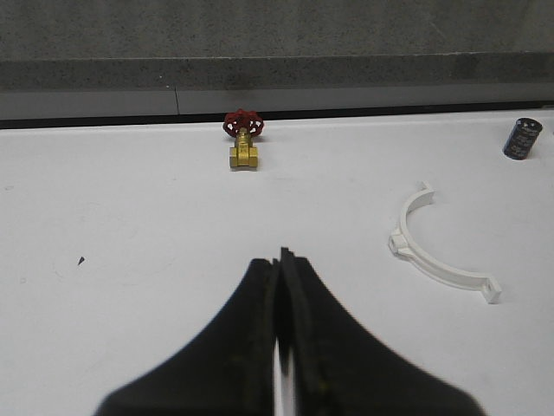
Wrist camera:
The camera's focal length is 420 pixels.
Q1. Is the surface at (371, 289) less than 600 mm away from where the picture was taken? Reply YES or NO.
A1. YES

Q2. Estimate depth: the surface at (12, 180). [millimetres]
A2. 497 mm

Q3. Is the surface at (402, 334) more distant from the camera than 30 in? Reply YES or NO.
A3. NO

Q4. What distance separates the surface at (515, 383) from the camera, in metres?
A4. 0.340 m

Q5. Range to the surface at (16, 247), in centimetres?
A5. 42.6 cm

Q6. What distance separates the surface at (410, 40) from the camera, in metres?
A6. 0.562 m

